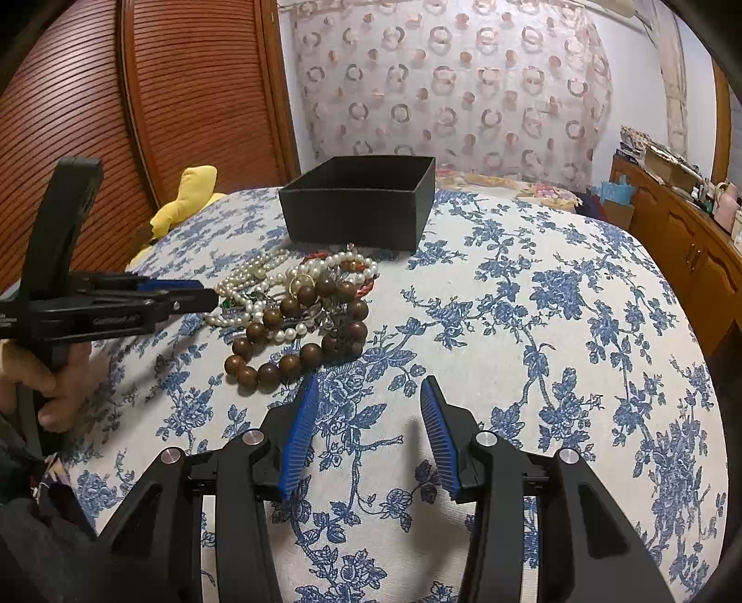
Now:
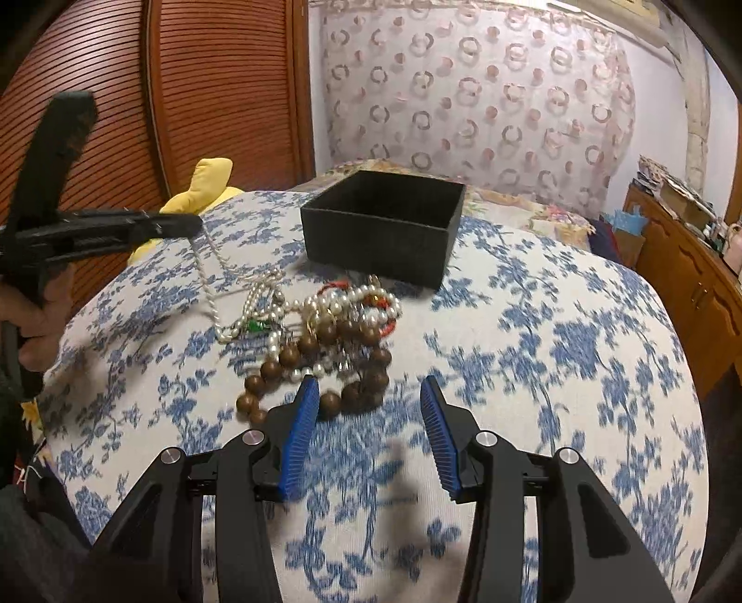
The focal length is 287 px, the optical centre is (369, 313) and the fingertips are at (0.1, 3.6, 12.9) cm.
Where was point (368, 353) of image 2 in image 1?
[345, 307]
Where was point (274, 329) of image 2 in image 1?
[259, 299]
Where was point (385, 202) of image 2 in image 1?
[358, 181]
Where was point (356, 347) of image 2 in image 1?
[334, 303]
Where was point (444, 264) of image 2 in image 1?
[417, 228]
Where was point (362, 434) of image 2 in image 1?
[344, 381]
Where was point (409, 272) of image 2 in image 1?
[386, 239]
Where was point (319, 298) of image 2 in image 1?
[299, 267]
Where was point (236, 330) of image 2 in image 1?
[225, 307]
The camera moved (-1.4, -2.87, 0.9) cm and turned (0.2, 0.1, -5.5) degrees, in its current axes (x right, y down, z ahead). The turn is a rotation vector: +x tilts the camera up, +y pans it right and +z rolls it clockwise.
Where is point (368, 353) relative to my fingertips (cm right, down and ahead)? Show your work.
Same point in image 1: (345, 307)
Lens distortion: small
Without the rotation = (345, 307) rotated by (-0.2, -0.1, 5.5) degrees = (345, 306)
Shift in y = 306 - 353 = -47 px
Pixels from centre = 306 - 313 = -7 px
Depth = (focal length * move down - pixels from centre * move ahead) / shift = (287 * (-2.87) - (-7) * 0.9) / (-47) = (-823.69 - (-6.3)) / (-47) = -817.39 / (-47) = 17.4 cm
Right of the camera = (x - centre x) * depth / focal length = (368 - 369) * 17.4 / 287 = -0.1 cm
Down from the camera = (y - centre y) * depth / focal length = (353 - 313) * 17.4 / 287 = 2.4 cm
From the fingertips = (right, down, depth) - fingertips = (-0.1, 2.4, 17.4) - (0.1, 3.6, 12.9) = (-0.2, -1.2, 4.5) cm
Between the fingers? no
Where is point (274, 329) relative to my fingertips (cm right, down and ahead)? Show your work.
Same point in image 1: (259, 299)
Lens distortion: small
Without the rotation = (259, 299) rotated by (-0.2, -0.1, 5.5) degrees = (260, 289)
Shift in y = 289 - 329 = -40 px
Pixels from centre = 289 - 313 = -24 px
Depth = (focal length * move down - pixels from centre * move ahead) / shift = (287 * (-2.87) - (-24) * 0.9) / (-40) = (-823.69 - (-21.6)) / (-40) = -802.09 / (-40) = 20.1 cm
Right of the camera ~ -6.9 cm
Down from the camera ~ 1.2 cm
From the fingertips = (right, down, depth) - fingertips = (-6.9, 1.2, 20.1) - (0.1, 3.6, 12.9) = (-7.0, -2.4, 7.2) cm
Between the fingers? no
